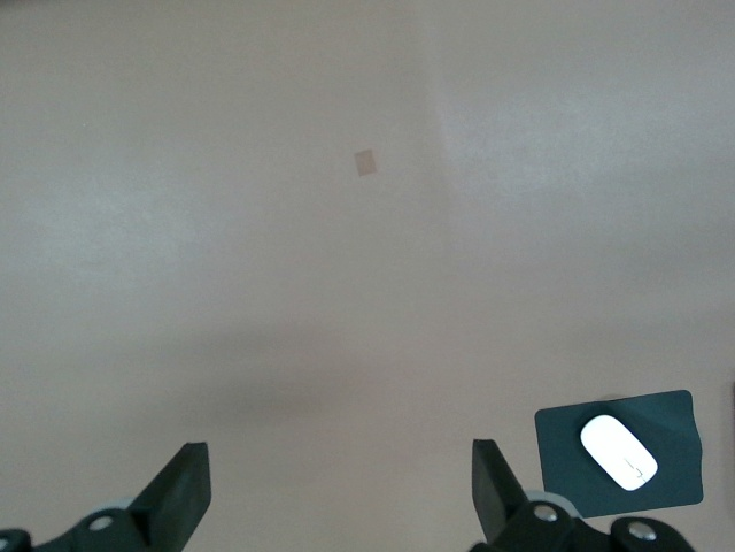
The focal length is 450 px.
To pick up the mouse, how wide is it across? Report lengths in inches. Answer in JSON.
Answer: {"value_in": 2.2}
Actual length of the mouse, please. Report lengths in inches. Answer in JSON.
Answer: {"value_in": 4.1}
distance camera the mouse
Report lengths in inches. Answer in JSON.
Answer: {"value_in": 22.3}
